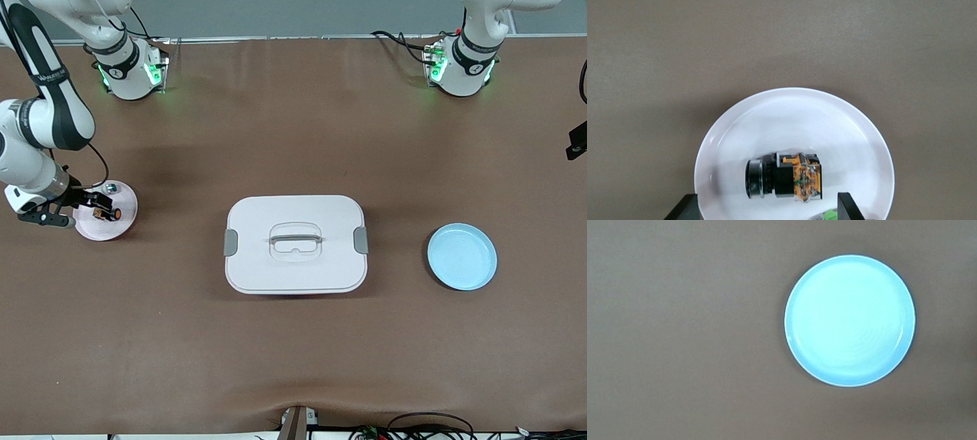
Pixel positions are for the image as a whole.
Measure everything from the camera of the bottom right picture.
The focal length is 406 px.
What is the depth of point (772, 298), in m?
0.585
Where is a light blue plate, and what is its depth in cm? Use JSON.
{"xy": [851, 321], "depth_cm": 58.8}
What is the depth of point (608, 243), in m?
0.570
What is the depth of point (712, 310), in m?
0.588
